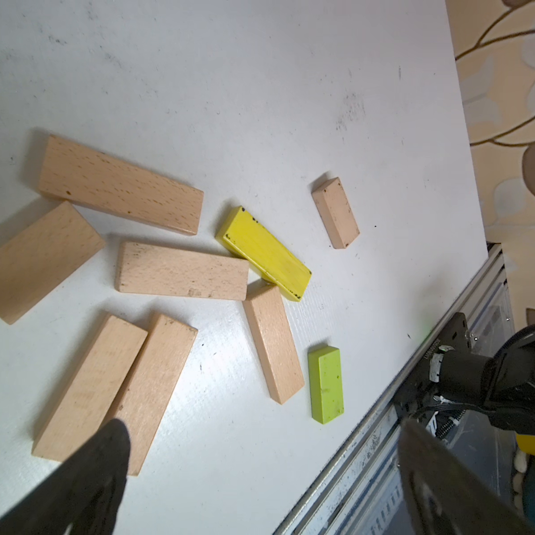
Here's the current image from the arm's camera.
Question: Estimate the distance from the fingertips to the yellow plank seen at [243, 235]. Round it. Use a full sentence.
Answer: The gap from the gripper tips to the yellow plank seen at [243, 235] is around 15 centimeters.

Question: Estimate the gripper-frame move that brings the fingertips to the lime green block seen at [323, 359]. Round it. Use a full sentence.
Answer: Measured from the fingertips in the end effector's frame, the lime green block seen at [323, 359] lies 6 centimeters right, 11 centimeters down and 14 centimeters forward.

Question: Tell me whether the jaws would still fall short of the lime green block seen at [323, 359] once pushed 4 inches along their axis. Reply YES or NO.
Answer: YES

